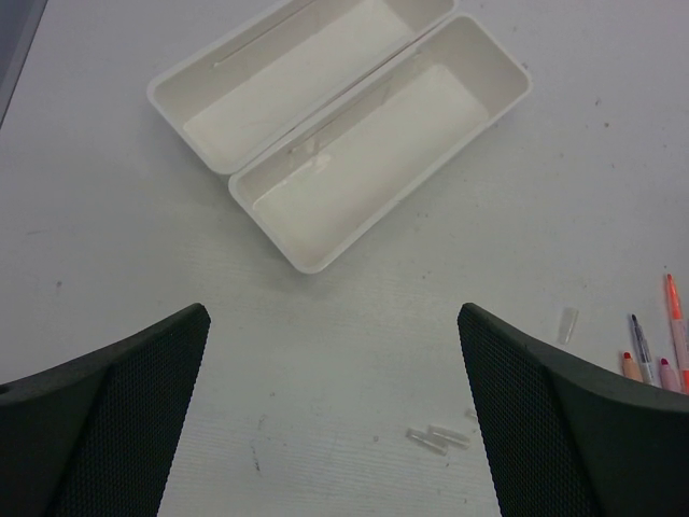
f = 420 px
Question: Range to point (661,110)?
Answer: 46.1 centimeters

Question: what depth is point (125,111) at
Answer: 36.9 centimeters

Question: What's the z-distance of point (123,194) from the camera?
Answer: 35.4 centimeters

